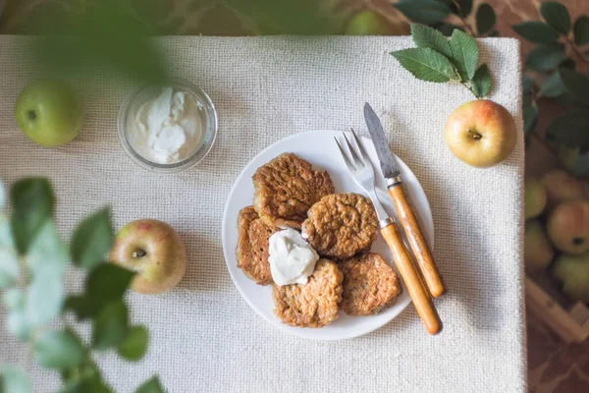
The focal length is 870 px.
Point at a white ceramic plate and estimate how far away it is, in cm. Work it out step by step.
Location: (343, 182)
Opposite edges: (315, 339), (321, 131)
Span in pixels = sqrt((321 - 315)**2 + (339 - 131)**2) = 208 px
Physical span ~ 20.9 cm
Depth = focal length * physical span / span in pixels = 870 * 20.9 / 208 = 87.4 cm
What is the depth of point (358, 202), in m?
0.859
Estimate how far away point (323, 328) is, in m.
0.852
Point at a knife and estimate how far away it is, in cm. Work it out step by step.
Location: (403, 204)
Opposite edges: (364, 104), (437, 297)
Span in pixels = sqrt((437 - 364)**2 + (297 - 104)**2) = 206 px
Physical span ~ 20.2 cm
Depth = focal length * physical span / span in pixels = 870 * 20.2 / 206 = 85.3 cm
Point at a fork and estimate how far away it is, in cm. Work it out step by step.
Location: (391, 233)
Opposite edges: (344, 133), (436, 333)
Span in pixels = sqrt((436 - 344)**2 + (333 - 133)**2) = 220 px
Physical span ~ 21.4 cm
Depth = focal length * physical span / span in pixels = 870 * 21.4 / 220 = 84.6 cm
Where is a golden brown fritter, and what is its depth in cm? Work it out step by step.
Location: (289, 190)
Opposite edges: (255, 209), (325, 171)
Span in pixels = sqrt((325 - 255)**2 + (209 - 171)**2) = 80 px
Physical span ~ 7.9 cm
Depth = focal length * physical span / span in pixels = 870 * 7.9 / 80 = 85.9 cm
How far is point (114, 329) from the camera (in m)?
0.490
